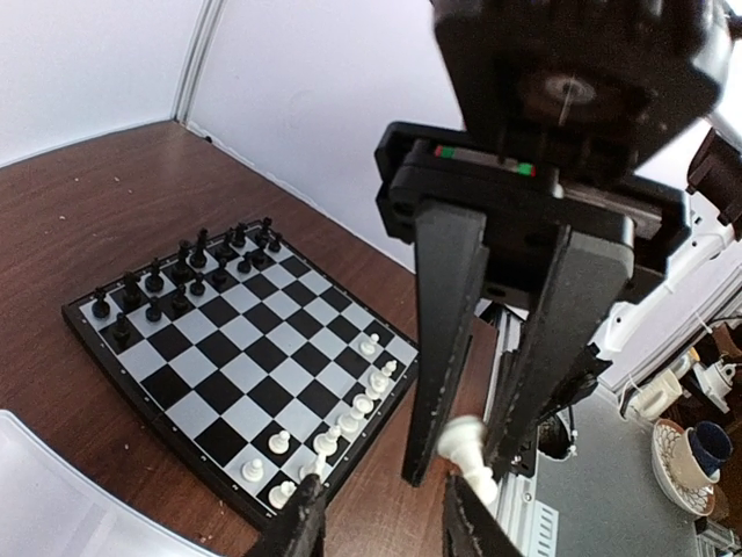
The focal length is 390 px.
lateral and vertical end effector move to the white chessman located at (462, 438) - 0.020 metres to the right, 0.011 metres up.
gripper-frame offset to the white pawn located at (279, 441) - 0.080 metres to the left, 0.133 metres down, 0.141 metres forward.
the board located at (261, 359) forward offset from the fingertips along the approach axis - 0.220 metres.
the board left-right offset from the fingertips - 0.113 metres to the left.
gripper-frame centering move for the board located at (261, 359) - 0.113 metres to the left, 0.111 metres down.
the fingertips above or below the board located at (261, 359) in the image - Below.
